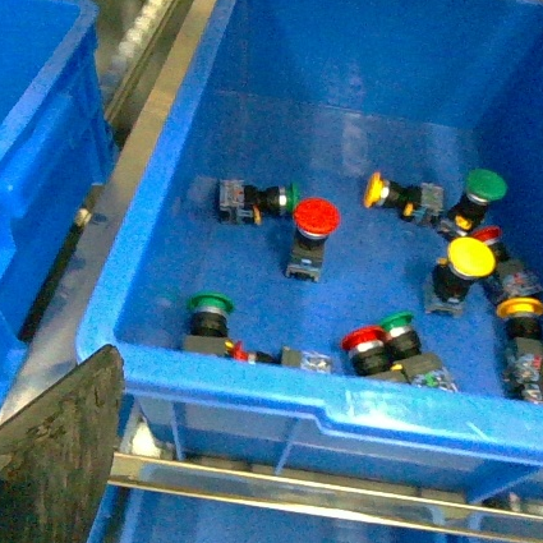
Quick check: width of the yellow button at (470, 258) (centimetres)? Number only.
4.0
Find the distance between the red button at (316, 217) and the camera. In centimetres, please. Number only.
42.5
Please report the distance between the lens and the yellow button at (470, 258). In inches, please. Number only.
16.3
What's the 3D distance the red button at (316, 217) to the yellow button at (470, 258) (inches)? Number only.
5.1
